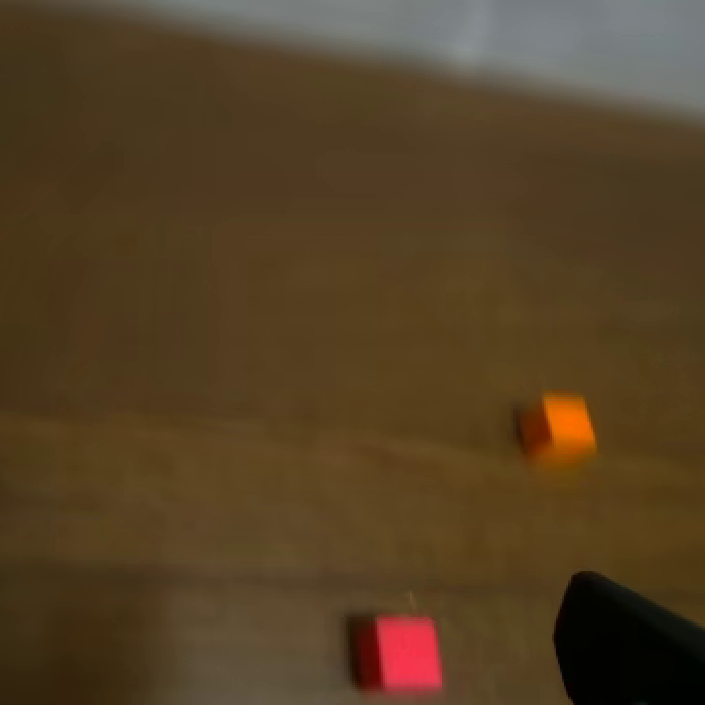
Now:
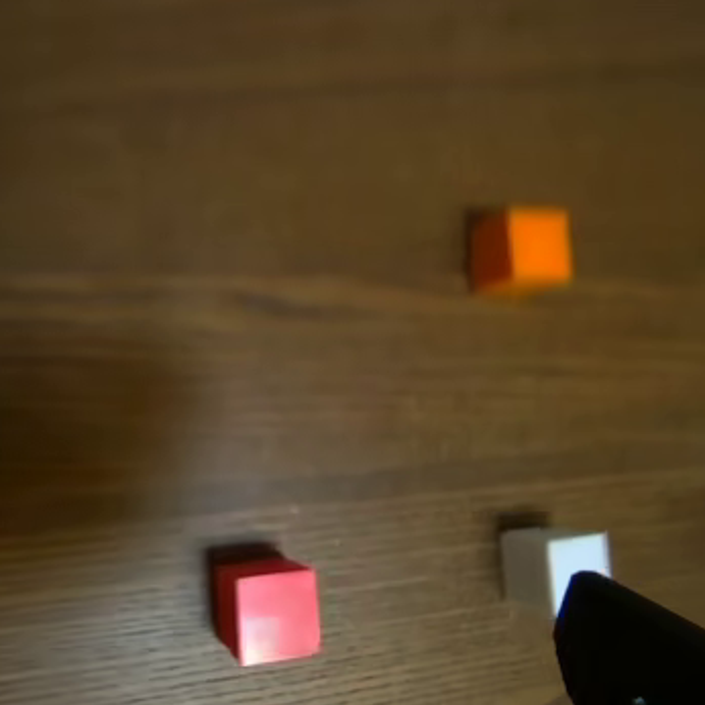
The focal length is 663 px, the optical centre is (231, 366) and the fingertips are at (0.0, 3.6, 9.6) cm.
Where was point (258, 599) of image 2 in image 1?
[394, 637]
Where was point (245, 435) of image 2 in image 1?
[370, 539]
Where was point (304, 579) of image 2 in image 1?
[428, 628]
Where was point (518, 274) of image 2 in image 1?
[556, 441]
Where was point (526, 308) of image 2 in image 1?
[570, 474]
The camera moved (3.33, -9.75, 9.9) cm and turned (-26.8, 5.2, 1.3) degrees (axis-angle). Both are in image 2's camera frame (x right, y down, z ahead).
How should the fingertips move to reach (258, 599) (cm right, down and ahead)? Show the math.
Same point in image 1: (394, 637)
Lens distortion: small
Corrected for the turn = (394, 637) rotated by (26.8, -5.2, -1.3) degrees = (324, 308)
Shift in y = 308 - 599 = -291 px
Pixels from centre = 308 - 366 = -58 px
Depth = (focal length × move down - pixels from centre × move ahead) / shift = (663 × (-9.75) - (-58) × 9.9) / (-291) = (-6464.25 - (-574.2)) / (-291) = -5890.05 / (-291) = 20.2 cm
Right of the camera = (x - centre x) × depth / focal length = (258 - 231) × 20.2 / 663 = 0.8 cm
Down from the camera = (y - centre y) × depth / focal length = (599 - 366) × 20.2 / 663 = 7.1 cm
Offset = (right, down, depth) - fingertips = (0.8, 7.1, 20.2) - (0.0, 3.6, 9.6) = (0.8, 3.5, 10.6) cm
Is that point where the fingertips would close? no
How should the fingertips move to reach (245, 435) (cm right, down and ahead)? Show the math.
Same point in image 1: (370, 539)
Lens distortion: small
Corrected for the turn = (370, 539) rotated by (26.8, -5.2, -1.3) degrees = (306, 220)
Shift in y = 220 - 435 = -215 px
Pixels from centre = 220 - 366 = -146 px
Depth = (focal length × move down - pixels from centre × move ahead) / shift = (663 × (-9.75) - (-146) × 9.9) / (-215) = (-6464.25 - (-1445.4)) / (-215) = -5018.85 / (-215) = 23.3 cm
Right of the camera = (x - centre x) × depth / focal length = (245 - 231) × 23.3 / 663 = 0.5 cm
Down from the camera = (y - centre y) × depth / focal length = (435 - 366) × 23.3 / 663 = 2.4 cm
Offset = (right, down, depth) - fingertips = (0.5, 2.4, 23.3) - (0.0, 3.6, 9.6) = (0.5, -1.2, 13.7) cm
Is that point where the fingertips would close? no
